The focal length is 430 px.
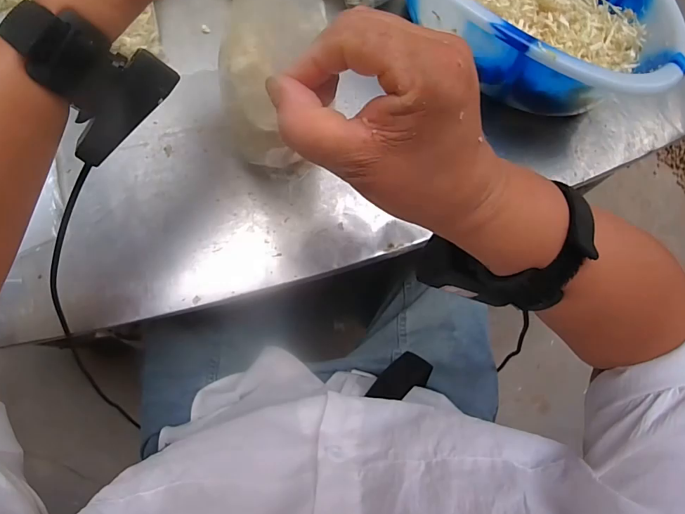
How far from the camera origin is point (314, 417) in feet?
0.899

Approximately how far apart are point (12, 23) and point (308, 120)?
14.7 centimetres

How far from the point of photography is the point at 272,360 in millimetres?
465

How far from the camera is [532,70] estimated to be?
12.73 inches

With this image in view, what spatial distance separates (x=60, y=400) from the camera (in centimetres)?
90.1

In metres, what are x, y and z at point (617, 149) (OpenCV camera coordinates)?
(0.321, -0.106, 0.412)

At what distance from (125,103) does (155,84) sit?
2.0cm

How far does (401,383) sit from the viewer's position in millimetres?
393

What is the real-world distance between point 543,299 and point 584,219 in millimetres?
47

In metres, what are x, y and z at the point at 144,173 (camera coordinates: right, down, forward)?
(-0.171, -0.070, 0.342)

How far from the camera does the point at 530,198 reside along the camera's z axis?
0.613 feet

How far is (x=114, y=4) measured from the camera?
151 millimetres

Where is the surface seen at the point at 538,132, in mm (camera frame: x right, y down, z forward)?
(211, -121, 411)

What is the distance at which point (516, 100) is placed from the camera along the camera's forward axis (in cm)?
38.2

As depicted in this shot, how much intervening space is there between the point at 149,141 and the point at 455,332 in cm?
39.5

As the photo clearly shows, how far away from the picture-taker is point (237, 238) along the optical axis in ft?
1.111
